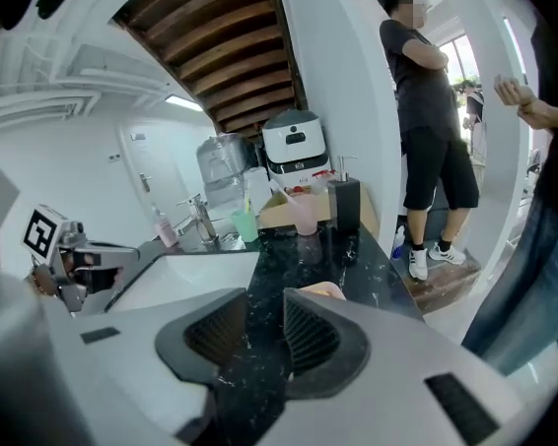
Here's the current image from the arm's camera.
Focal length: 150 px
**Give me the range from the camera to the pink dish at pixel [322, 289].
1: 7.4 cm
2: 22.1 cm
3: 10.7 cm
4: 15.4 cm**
2

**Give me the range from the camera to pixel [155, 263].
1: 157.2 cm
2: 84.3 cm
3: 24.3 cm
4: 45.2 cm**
4

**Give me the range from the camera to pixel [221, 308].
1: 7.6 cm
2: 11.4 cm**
1

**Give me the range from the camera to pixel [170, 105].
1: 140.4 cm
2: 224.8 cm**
2

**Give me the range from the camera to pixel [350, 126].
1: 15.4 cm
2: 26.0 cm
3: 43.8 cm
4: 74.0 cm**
4

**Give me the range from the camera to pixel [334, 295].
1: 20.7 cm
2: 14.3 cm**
1

